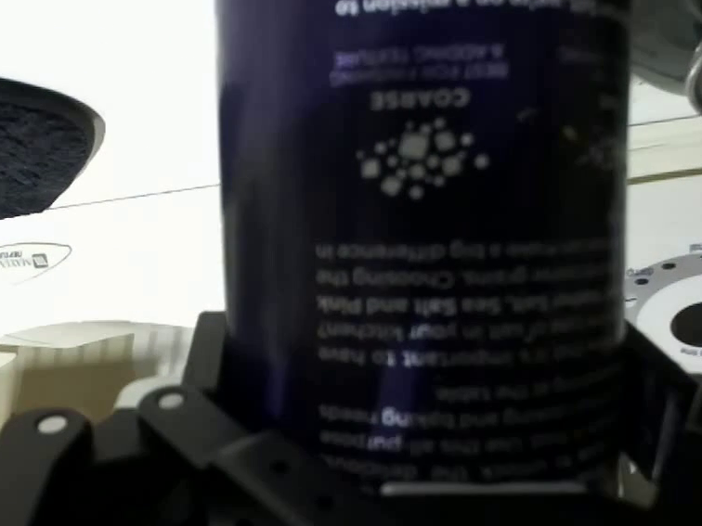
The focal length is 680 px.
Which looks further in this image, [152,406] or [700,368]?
[700,368]

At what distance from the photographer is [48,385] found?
809mm

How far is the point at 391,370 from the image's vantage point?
0.112 meters

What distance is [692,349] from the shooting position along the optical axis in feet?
1.199

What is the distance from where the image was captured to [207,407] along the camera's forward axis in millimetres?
112

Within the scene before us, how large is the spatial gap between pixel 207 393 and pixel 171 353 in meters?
0.676

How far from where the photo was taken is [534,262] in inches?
4.46

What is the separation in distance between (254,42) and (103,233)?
310mm

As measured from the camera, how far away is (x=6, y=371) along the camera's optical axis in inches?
32.24

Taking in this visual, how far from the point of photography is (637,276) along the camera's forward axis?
35.4 cm

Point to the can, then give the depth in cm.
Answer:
(425, 143), 10.8 cm

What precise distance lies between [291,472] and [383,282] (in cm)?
3.5

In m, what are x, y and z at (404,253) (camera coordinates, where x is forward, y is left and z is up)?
(0.110, -0.008, 0.001)

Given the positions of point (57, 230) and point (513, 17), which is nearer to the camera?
point (513, 17)

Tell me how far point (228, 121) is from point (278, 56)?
18 mm

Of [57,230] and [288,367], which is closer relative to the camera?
[288,367]

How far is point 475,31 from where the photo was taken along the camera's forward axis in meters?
0.106

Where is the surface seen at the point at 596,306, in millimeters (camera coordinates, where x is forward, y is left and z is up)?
(123, -42, -8)
